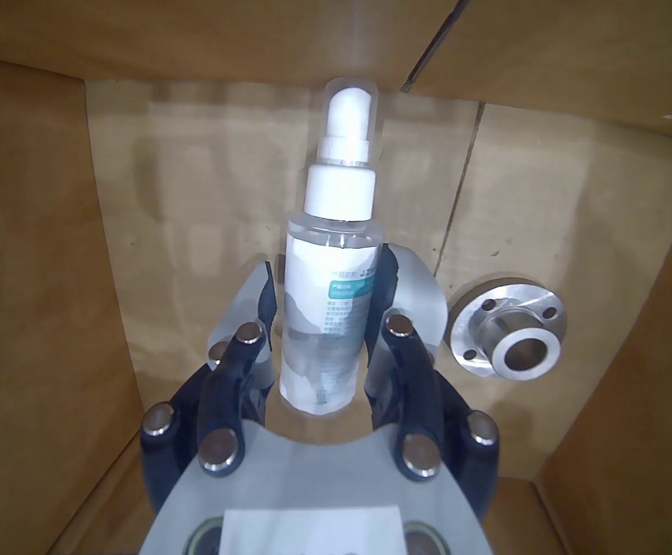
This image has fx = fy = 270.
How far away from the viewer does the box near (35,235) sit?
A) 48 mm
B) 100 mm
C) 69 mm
B) 100 mm
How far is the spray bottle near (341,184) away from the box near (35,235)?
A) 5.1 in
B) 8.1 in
A) 5.1 in
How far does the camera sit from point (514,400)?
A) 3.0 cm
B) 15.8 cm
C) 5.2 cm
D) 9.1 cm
B) 15.8 cm
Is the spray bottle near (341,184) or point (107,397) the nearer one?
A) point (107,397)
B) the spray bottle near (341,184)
B) the spray bottle near (341,184)
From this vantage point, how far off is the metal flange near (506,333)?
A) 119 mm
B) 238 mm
A) 119 mm
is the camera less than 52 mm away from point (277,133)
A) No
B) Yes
A) No
